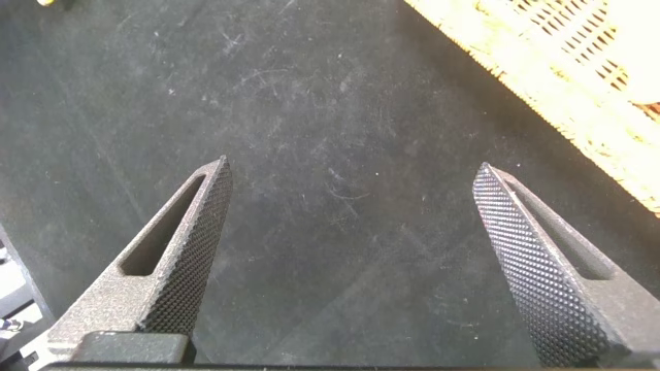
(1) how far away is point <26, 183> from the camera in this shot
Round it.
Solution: 37 cm
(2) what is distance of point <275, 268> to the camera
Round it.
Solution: 29 cm
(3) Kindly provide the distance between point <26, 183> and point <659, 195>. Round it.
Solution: 56 cm
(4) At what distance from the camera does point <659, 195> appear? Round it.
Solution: 21 cm
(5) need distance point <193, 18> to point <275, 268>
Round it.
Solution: 26 cm
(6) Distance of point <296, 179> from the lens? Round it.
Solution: 29 cm
